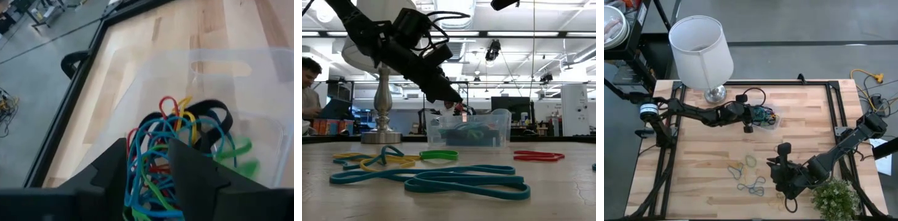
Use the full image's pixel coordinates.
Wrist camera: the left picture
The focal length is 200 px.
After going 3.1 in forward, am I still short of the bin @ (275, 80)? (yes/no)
yes
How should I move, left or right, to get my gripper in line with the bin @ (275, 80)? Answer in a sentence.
To reach the bin @ (275, 80), the hand has to go right.
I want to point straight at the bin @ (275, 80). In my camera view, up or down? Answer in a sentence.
Judging by the wrist camera, the tool tip reaches alignment with the bin @ (275, 80) by moving up.
